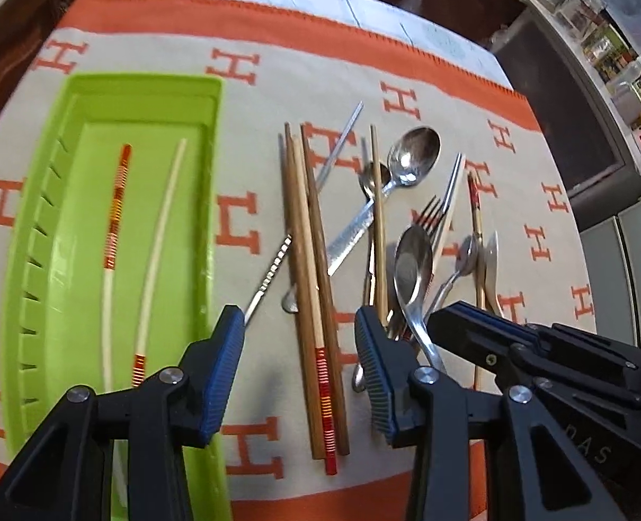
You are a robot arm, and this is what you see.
What's the 3D distance point (513, 213) to point (110, 99)? Tell me briefly.
Answer:
I get 40.6 centimetres.
How much distance lies between point (71, 288) and point (102, 80), point to point? Tell me briefly.
Answer:
I'd say 14.1 centimetres.
Tell me the distance from the viewpoint to point (50, 167). Tell me briefly.
Answer:
Roughly 14.6 centimetres from the viewpoint.
How far is point (110, 99) from where the picture was taken? Tell me briefly.
Answer:
The depth is 17.6 centimetres.
Would point (513, 213) be more than 60 centimetres from the camera in this shot?
Answer:
no
